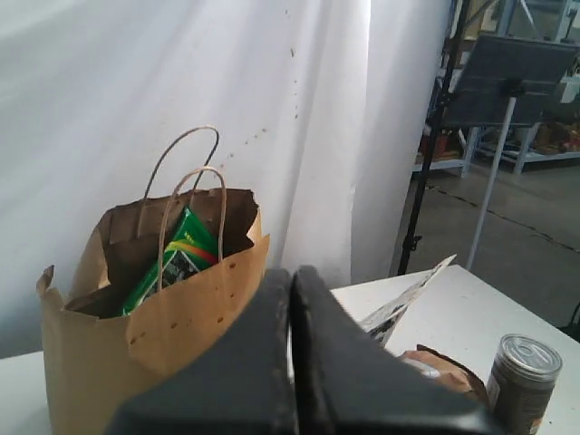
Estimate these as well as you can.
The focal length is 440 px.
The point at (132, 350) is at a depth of 39.5 cm.
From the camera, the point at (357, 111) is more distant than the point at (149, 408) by 84.7 cm.
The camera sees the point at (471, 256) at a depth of 172.3 cm.
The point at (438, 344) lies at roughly 76.7 cm from the camera.
